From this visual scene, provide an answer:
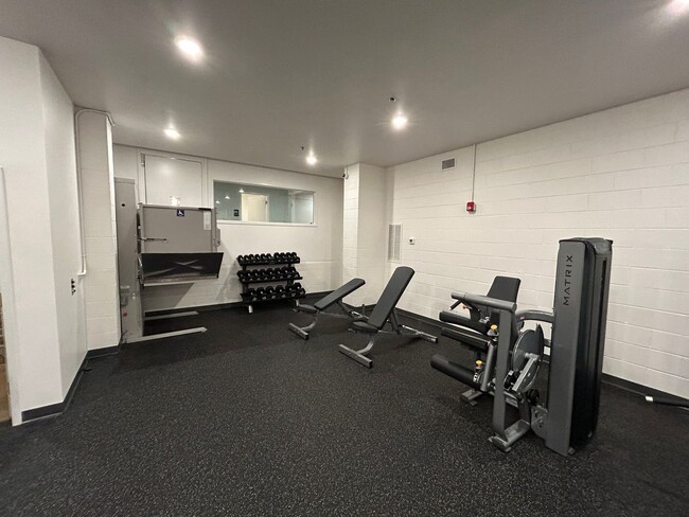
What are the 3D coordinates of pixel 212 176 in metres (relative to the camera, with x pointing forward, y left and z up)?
(5.20, 2.41, 1.50)

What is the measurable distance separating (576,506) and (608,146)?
3.18 m

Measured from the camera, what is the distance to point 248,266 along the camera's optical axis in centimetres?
561

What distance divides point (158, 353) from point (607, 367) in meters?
4.99

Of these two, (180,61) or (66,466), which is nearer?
(66,466)

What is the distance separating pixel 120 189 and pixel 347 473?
406 centimetres

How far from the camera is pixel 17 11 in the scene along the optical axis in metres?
1.75

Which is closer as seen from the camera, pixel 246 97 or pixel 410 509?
pixel 410 509

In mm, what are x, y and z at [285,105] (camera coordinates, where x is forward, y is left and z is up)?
(2994, 619, 1612)

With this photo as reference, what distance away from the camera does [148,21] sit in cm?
183

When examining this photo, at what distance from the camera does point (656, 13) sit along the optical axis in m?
1.68

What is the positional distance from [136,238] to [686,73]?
586 centimetres

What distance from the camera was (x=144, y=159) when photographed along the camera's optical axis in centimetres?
462

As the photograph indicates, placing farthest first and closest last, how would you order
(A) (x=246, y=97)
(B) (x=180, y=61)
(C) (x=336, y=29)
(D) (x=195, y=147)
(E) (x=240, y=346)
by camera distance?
(D) (x=195, y=147), (E) (x=240, y=346), (A) (x=246, y=97), (B) (x=180, y=61), (C) (x=336, y=29)

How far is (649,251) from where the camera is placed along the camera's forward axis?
8.81 feet

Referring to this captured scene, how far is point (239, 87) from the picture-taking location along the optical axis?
8.63 feet

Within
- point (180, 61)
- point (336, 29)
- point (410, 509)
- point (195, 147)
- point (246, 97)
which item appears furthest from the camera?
point (195, 147)

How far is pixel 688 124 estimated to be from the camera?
2.48 meters

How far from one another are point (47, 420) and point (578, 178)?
17.7ft

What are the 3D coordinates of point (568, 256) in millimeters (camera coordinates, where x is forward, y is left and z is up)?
(1870, -1474, 10)

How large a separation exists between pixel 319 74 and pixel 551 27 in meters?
1.65

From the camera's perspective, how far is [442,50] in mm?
2074

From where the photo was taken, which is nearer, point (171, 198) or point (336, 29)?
point (336, 29)
